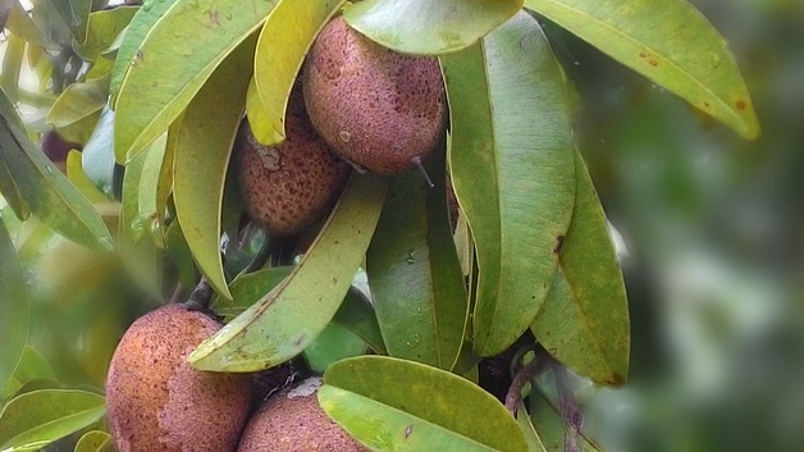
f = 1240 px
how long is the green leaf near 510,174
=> Looks like 9.2 cm.
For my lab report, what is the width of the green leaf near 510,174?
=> I'd put it at 3.4 cm.
